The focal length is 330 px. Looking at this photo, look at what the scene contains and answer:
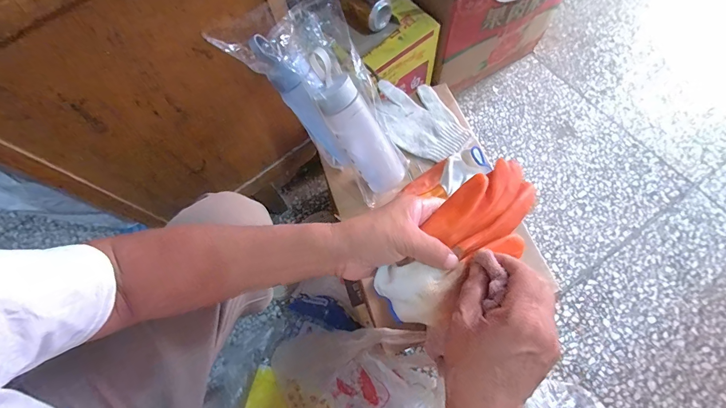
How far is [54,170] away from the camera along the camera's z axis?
1.345ft

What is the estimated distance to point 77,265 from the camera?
26.4cm

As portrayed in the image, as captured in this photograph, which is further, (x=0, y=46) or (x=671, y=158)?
(x=671, y=158)

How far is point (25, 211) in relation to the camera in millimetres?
513

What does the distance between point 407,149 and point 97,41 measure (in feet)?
1.488

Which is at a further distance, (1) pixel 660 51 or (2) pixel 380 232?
(1) pixel 660 51

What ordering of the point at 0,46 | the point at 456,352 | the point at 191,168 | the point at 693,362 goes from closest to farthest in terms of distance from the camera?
the point at 456,352
the point at 0,46
the point at 191,168
the point at 693,362

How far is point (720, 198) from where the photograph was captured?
0.836 m

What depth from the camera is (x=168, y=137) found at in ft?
1.604

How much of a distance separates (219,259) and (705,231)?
1.090 m

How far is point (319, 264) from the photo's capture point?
29.6cm

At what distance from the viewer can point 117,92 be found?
15.54 inches

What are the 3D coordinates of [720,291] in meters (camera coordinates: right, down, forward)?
(0.807, 0.198, 0.748)

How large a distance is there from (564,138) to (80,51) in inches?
40.79

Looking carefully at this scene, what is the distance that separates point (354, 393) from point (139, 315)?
44.6 centimetres

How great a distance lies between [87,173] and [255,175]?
0.926 ft

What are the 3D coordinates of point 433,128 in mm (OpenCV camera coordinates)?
(133, -143, 626)

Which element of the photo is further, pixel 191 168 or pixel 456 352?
pixel 191 168

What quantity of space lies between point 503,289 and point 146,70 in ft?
1.494

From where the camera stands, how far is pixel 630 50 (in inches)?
41.18

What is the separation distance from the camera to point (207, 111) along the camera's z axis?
50.6cm

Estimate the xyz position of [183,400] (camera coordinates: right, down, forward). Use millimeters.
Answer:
(-214, 234, 395)

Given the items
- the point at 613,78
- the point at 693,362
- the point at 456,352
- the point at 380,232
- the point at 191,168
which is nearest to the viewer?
the point at 456,352
